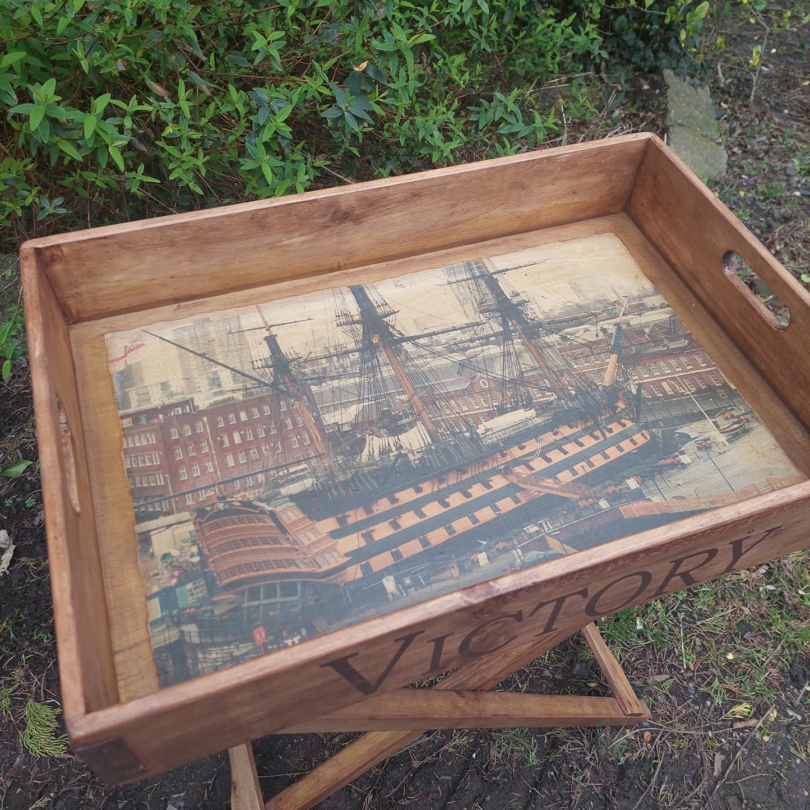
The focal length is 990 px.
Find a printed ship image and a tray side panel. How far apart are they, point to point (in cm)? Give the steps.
Printed ship image: at (420, 458), depth ≈ 85.8 cm
Tray side panel: at (334, 226), depth ≈ 94.8 cm
Gap across the image ≈ 23.2 cm
Depth gap = 94.8 - 85.8 = 9.0 cm
Distance = √(gap across the image² + depth gap²) = √(23.2² + 9.0²) = 24.9 cm
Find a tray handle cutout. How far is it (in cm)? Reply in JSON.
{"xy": [68, 455], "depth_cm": 77.3}
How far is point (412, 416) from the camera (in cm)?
88.8
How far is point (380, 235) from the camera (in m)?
0.978
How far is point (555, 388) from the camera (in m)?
0.919
